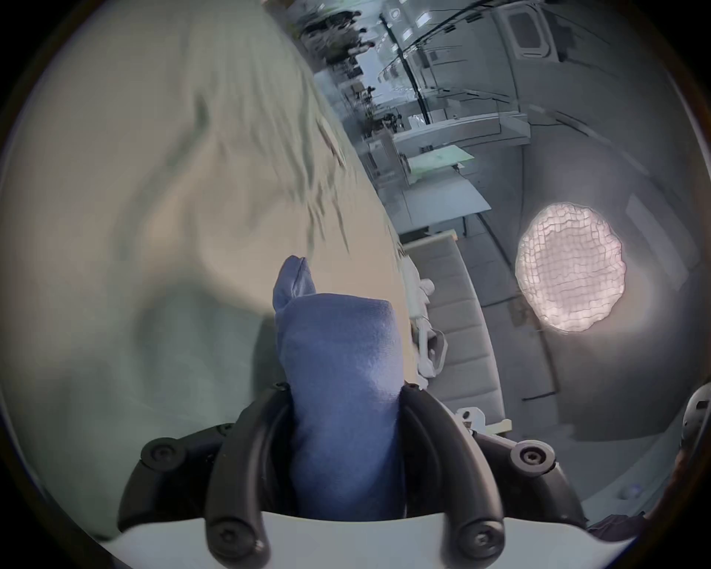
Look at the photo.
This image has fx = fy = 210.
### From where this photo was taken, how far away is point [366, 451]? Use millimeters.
64 millimeters

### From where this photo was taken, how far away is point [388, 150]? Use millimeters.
2746 millimeters

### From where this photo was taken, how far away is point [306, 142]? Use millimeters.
387 millimeters

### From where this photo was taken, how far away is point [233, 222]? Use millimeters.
174 millimeters

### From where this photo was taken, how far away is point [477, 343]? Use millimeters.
861 millimeters

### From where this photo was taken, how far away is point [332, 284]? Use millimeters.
346 millimeters

